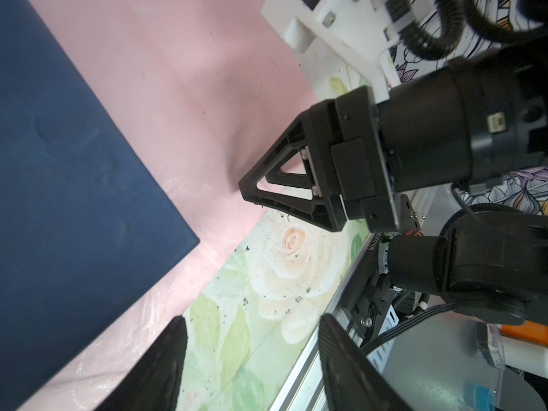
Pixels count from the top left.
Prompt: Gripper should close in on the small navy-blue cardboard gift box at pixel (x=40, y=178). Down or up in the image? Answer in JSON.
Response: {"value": "up"}

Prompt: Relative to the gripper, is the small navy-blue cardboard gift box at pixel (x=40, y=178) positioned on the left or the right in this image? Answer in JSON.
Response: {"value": "left"}

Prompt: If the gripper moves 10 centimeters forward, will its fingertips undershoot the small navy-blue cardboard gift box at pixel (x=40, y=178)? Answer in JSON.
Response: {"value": false}

